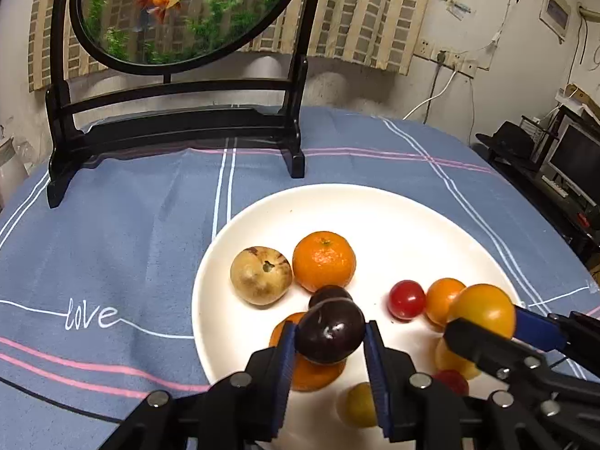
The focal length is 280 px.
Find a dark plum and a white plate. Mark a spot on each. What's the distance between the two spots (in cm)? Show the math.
Dark plum: pixel (330, 332), depth ≈ 10.5 cm
White plate: pixel (398, 239), depth ≈ 26.2 cm
Difference in the image plane ≈ 8.0 cm
Depth difference = 26.2 - 10.5 = 15.7 cm
Straight-line distance = √(difference in the image plane² + depth difference²) = √(8.0² + 15.7²) = 17.6 cm
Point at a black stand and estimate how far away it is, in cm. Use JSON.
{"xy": [151, 129], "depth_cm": 28.6}
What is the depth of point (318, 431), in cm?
13.4
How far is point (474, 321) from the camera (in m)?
0.121
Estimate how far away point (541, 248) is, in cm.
32.1
